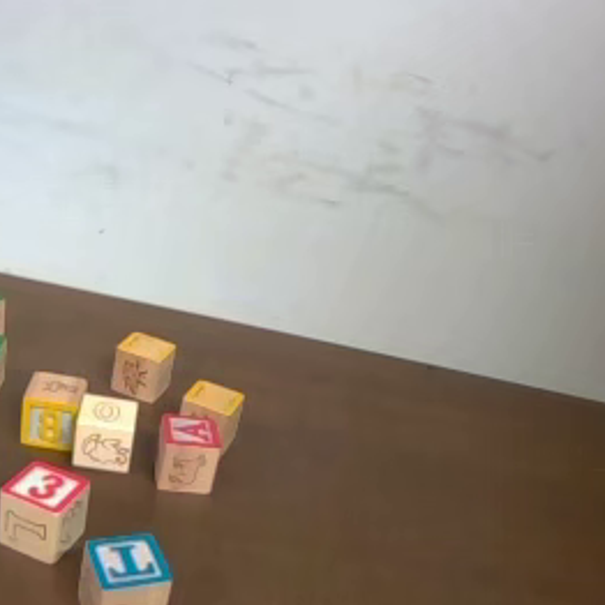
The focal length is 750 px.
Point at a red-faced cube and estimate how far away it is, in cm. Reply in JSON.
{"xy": [47, 495], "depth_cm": 33.2}
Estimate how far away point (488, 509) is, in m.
0.467
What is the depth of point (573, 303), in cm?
61.6
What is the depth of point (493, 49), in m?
0.523
